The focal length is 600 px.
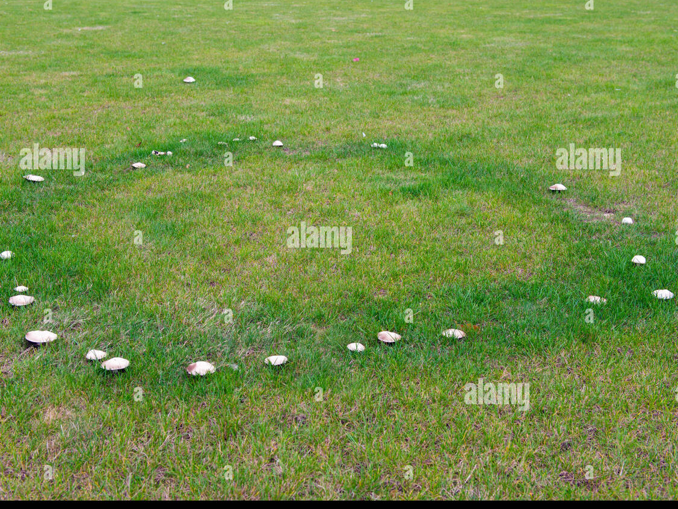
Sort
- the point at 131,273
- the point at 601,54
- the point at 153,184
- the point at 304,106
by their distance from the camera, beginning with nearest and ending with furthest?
1. the point at 131,273
2. the point at 153,184
3. the point at 304,106
4. the point at 601,54

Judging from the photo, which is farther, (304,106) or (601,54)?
(601,54)

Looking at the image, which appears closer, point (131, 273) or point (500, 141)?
point (131, 273)

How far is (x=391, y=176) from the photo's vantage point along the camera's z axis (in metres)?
6.35

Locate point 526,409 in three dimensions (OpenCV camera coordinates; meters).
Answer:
(0.95, 0.79, 3.06)

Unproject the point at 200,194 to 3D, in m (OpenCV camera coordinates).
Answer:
(-1.35, -0.59, 5.80)

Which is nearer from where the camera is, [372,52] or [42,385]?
[42,385]

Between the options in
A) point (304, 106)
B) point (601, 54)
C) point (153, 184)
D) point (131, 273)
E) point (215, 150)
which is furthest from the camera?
point (601, 54)

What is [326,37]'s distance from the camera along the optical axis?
16301 mm

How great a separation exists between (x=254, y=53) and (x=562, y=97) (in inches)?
284

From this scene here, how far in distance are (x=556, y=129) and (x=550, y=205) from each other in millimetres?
2828

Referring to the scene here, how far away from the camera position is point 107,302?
3.91m

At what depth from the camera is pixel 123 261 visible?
443 cm

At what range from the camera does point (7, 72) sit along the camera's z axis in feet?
37.5

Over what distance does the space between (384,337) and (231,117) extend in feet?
19.2

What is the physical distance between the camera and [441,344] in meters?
3.62

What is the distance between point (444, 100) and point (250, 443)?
800 cm

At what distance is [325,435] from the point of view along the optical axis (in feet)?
9.40

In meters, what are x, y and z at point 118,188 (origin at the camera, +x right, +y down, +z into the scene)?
(-2.21, -0.66, 5.92)

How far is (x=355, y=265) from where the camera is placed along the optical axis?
14.8 feet

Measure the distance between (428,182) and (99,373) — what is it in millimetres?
3927

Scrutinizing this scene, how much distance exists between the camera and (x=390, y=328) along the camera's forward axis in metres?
3.74

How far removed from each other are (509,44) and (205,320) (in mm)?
13745
